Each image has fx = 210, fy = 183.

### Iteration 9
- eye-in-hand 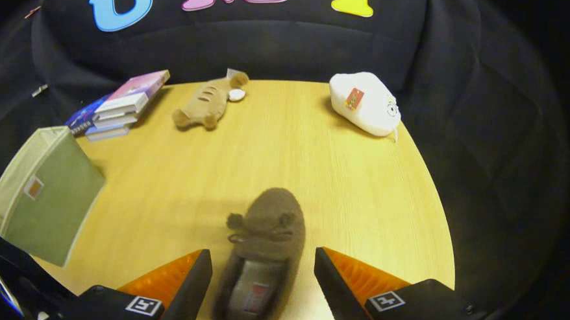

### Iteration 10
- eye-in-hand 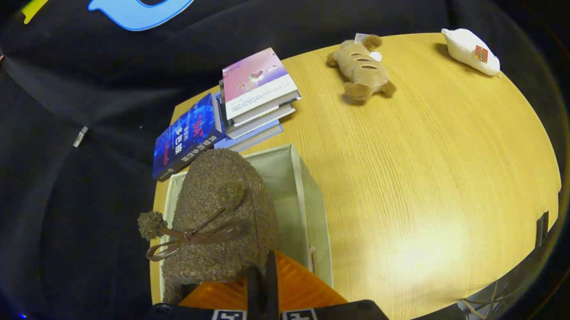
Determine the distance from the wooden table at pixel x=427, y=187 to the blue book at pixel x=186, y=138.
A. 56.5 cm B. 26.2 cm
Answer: A
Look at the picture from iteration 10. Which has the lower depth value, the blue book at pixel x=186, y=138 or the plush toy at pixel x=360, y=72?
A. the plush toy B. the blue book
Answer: A
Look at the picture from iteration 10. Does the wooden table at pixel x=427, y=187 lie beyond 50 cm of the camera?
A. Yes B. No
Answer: B
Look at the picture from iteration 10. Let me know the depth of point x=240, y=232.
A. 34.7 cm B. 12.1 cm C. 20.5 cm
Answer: B
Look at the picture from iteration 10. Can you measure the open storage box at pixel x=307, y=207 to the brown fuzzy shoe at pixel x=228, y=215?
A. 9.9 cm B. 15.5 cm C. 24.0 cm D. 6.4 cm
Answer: A
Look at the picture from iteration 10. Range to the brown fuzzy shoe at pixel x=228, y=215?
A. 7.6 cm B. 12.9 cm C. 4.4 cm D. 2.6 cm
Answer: B
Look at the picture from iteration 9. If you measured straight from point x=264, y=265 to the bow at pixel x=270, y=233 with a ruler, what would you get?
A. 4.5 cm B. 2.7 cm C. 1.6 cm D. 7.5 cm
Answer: A
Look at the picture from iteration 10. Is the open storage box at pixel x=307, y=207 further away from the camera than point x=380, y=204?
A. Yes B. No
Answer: B
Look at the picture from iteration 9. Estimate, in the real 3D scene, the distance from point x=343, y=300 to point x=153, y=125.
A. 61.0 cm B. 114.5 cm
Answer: A
